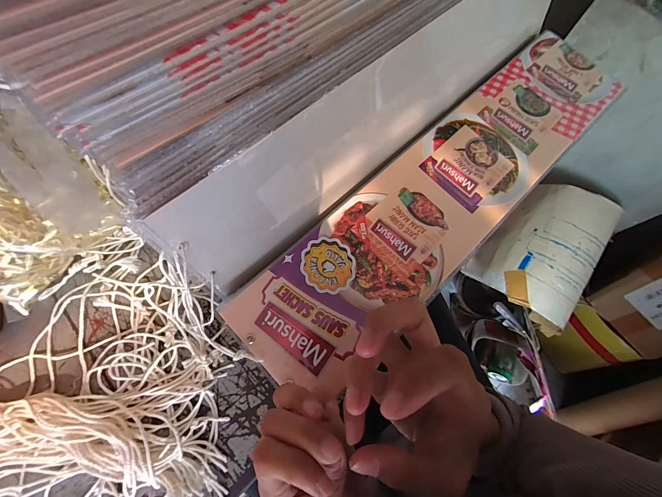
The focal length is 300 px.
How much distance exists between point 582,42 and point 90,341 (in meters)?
0.969

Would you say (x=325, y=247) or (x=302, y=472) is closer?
(x=302, y=472)

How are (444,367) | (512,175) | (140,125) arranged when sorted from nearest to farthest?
(444,367), (140,125), (512,175)

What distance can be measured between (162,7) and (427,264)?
276 mm

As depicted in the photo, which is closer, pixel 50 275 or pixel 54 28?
pixel 54 28

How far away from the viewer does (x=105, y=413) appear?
259mm

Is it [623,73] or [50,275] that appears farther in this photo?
[623,73]

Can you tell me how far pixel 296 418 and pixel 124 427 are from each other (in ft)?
0.620

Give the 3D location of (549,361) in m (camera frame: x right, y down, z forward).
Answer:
(0.733, 0.378, 1.010)

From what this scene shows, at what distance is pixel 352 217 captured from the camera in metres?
0.311

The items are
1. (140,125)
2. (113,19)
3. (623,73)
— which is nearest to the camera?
(113,19)

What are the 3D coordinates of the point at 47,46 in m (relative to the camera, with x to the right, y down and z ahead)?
(-0.136, -0.096, 0.144)

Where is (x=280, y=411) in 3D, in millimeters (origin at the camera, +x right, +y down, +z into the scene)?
(-28, 92, 169)

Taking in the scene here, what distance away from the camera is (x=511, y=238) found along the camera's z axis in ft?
2.604

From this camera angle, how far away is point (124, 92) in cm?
18.0

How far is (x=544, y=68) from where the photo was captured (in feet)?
1.298

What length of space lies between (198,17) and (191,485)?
34.0 cm

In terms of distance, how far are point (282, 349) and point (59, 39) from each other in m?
0.242

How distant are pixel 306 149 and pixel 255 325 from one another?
6.38 inches

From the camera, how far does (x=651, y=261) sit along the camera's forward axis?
0.658 m

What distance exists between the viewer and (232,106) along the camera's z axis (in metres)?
0.232

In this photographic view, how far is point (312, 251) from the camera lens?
29.7cm

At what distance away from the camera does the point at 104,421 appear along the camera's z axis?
25.3 cm
